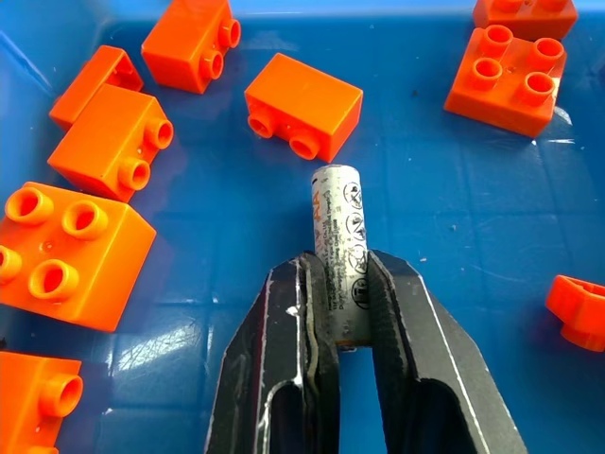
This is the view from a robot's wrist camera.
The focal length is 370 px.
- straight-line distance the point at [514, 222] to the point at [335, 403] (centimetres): 8.1
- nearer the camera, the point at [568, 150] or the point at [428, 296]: point at [428, 296]
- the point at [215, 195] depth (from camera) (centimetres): 11.8
